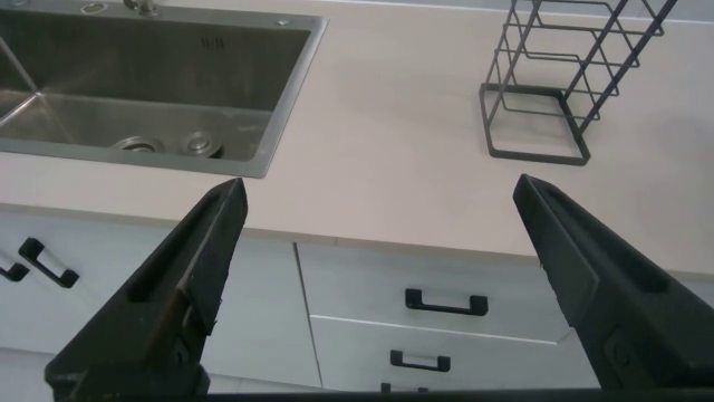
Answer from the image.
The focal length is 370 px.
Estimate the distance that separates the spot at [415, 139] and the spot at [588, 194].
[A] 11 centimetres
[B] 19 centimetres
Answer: [B]
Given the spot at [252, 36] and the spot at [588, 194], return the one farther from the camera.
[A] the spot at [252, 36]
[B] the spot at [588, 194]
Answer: [A]
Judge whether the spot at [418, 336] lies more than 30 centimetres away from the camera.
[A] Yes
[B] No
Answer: [A]
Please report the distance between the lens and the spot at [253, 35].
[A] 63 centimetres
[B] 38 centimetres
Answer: [A]
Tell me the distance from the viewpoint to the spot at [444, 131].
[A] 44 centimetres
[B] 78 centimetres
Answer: [A]
